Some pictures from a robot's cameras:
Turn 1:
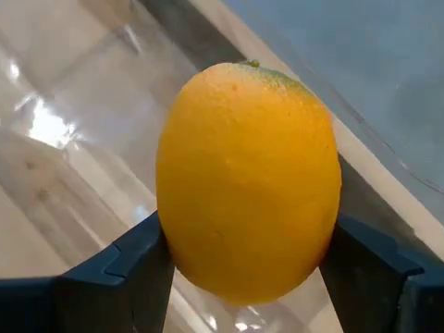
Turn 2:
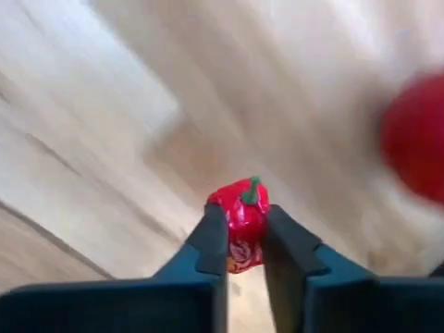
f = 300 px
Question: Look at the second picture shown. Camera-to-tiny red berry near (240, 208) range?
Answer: Roughly 97 mm from the viewpoint.

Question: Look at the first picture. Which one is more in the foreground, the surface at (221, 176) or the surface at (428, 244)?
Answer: The surface at (221, 176) is closer to the camera.

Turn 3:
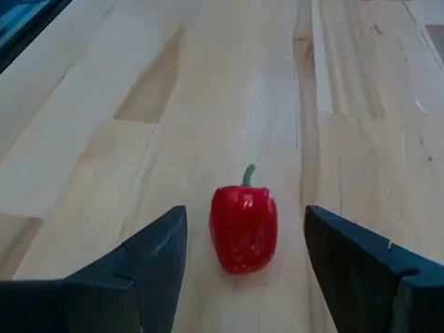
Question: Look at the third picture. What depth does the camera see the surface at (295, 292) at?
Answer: Roughly 120 mm.

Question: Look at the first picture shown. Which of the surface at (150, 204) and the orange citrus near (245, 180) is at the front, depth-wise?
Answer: I'd say the orange citrus near (245, 180).

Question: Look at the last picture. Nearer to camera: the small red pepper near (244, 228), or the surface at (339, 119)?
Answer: The small red pepper near (244, 228).

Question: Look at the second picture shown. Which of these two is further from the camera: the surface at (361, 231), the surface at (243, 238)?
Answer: The surface at (361, 231) lies farther out.

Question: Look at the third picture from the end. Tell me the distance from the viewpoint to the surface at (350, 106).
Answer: That's 207 mm.

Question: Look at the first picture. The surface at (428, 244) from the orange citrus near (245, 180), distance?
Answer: Straight line: 186 mm.

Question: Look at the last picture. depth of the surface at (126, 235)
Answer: I'd say 139 mm.

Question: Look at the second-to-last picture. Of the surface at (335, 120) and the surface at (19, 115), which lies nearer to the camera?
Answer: Closer: the surface at (19, 115)

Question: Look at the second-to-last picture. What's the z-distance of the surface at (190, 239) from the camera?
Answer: Close to 76 mm.

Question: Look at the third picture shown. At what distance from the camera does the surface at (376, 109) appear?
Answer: Approximately 181 mm.

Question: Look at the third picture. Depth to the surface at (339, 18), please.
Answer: Around 251 mm.

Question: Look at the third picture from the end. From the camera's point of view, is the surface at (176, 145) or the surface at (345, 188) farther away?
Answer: Looks like the surface at (345, 188).

